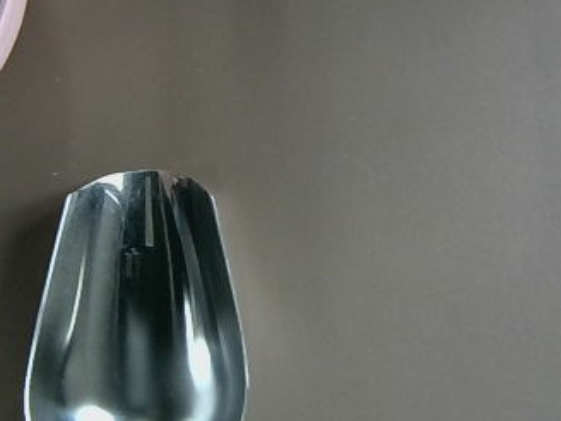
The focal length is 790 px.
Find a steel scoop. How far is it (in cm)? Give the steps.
Location: (135, 394)
Opposite edges: (37, 326), (245, 370)
Apparent size = √((245 - 37)² + (370 - 326)²) = 213 px
Actual size ≈ 9.6 cm
Distance = focal length × actual size / apparent size = 790 × 9.6 / 213 = 35.6 cm
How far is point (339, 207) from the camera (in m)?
0.398
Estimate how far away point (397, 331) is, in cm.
39.1
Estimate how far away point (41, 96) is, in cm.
40.2
